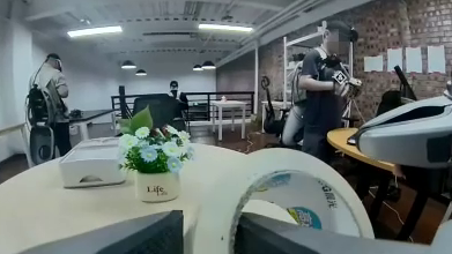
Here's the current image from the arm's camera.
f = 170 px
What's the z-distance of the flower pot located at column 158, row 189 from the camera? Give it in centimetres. 39.7 centimetres
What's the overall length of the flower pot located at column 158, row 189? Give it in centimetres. 10.9 centimetres
